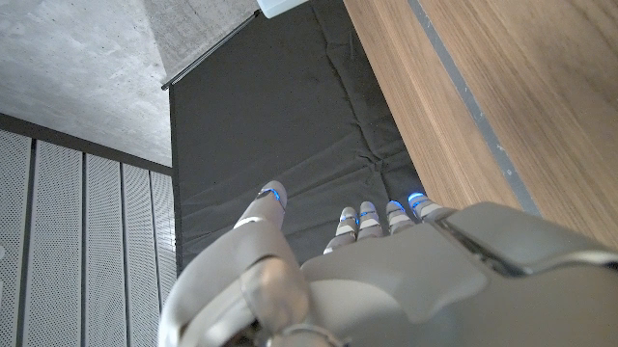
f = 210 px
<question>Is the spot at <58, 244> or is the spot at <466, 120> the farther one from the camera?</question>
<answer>spot at <58, 244></answer>
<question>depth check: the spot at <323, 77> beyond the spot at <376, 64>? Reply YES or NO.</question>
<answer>YES</answer>
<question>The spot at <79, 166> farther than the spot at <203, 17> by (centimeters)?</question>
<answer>36.9</answer>
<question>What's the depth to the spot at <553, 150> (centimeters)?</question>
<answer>15.0</answer>
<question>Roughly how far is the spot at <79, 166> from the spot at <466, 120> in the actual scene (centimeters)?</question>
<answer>182.7</answer>
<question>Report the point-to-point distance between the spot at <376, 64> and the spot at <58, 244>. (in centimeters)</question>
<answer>160.2</answer>
